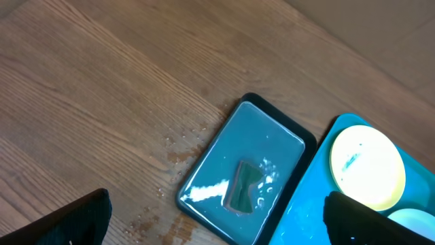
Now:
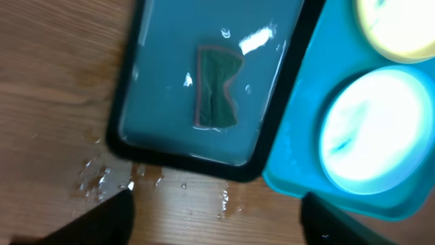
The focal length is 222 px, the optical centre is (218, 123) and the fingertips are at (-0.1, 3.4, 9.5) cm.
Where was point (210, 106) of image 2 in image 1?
[239, 196]
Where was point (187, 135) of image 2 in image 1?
[218, 212]
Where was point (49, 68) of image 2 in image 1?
[158, 146]
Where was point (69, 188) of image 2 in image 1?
[126, 223]
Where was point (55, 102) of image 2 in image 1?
[150, 164]
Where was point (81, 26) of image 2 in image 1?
[183, 132]
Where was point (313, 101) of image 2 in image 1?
[303, 217]
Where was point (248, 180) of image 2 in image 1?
out of view
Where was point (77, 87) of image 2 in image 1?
[166, 160]
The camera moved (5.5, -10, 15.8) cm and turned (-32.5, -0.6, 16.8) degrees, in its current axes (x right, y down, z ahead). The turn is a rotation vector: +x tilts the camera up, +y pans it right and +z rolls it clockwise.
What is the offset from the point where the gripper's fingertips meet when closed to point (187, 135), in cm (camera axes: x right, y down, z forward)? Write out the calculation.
Match in image 1: (218, 212)
Lens distortion: small
With the camera's turn undone = (218, 212) rotated by (32.5, 0.6, -16.8) degrees = (226, 79)
Disparity in y = 79 - 135 = -56 px
Pixels from centre = 79 - 123 = -44 px
Depth = (focal length * move down - pixels from centre * move ahead) / disparity = (222 * (-10) - (-44) * 15.8) / (-56) = (-2220 - (-695.2)) / (-56) = -1524.8 / (-56) = 27.2 cm
Right of the camera ≈ -3.7 cm
Down from the camera ≈ 1.6 cm
Offset = (right, down, depth) - fingertips = (-3.7, 1.6, 27.2) - (-0.1, 3.4, 9.5) = (-3.6, -1.8, 17.7) cm
If I closed now, would that point be between the fingertips? no
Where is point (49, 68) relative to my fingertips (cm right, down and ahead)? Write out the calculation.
Match in image 1: (158, 146)
Lens distortion: small
With the camera's turn undone = (158, 146) rotated by (32.5, 0.6, -16.8) degrees = (146, 33)
Disparity in x = 146 - 49 = 97 px
Pixels from centre = 146 - 218 = -72 px
Depth = (focal length * move right - pixels from centre * move ahead) / disparity = (222 * 5.5 - (-72) * 15.8) / 97 = (1221 - (-1137.6)) / 97 = 2358.6 / 97 = 24.3 cm
Right of the camera ≈ -18.7 cm
Down from the camera ≈ -6.1 cm
Offset = (right, down, depth) - fingertips = (-18.7, -6.1, 24.3) - (-0.1, 3.4, 9.5) = (-18.6, -9.5, 14.8) cm
If I closed now, would that point be between the fingertips? no
